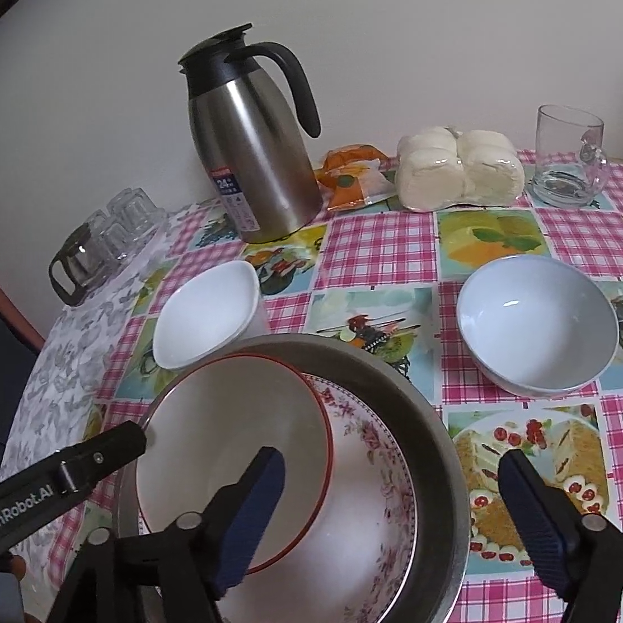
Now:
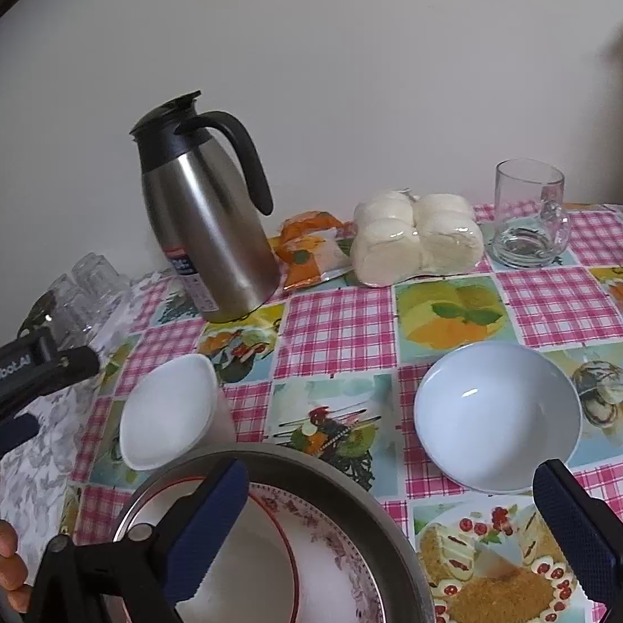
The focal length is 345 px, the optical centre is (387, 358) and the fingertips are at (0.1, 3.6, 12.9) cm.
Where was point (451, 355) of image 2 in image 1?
[492, 264]
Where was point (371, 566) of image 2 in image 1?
[407, 459]
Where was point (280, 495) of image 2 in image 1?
[317, 382]
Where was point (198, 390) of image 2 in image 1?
[239, 292]
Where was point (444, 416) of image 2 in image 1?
[485, 322]
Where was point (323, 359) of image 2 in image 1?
[365, 273]
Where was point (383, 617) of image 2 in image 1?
[415, 515]
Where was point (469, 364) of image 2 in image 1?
[511, 276]
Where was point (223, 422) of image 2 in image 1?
[262, 321]
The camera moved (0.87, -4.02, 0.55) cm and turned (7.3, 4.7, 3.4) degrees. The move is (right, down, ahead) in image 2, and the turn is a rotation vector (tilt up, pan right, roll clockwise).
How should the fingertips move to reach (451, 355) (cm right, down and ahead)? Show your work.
Same point in image 1: (492, 264)
Lens distortion: too large to triangulate
Estimated depth ≈ 24.7 cm
Right of the camera = (x - centre x) · depth / focal length = (451 - 387) · 24.7 / 345 = 4.6 cm
Down from the camera = (y - centre y) · depth / focal length = (355 - 358) · 24.7 / 345 = -0.2 cm
From the fingertips = (right, down, depth) - fingertips = (4.6, -0.2, 24.7) - (0.1, 3.6, 12.9) = (4.5, -3.8, 11.8) cm
Would closing now pinch that exact spot? no
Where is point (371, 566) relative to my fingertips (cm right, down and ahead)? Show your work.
Same point in image 1: (407, 459)
Lens distortion: too large to triangulate
Estimated depth ≈ 16.4 cm
Right of the camera ≈ -0.9 cm
Down from the camera ≈ 11.4 cm
From the fingertips = (right, down, depth) - fingertips = (-0.9, 11.4, 16.4) - (0.1, 3.6, 12.9) = (-1.0, 7.8, 3.5) cm
Would closing now pinch that exact spot? no
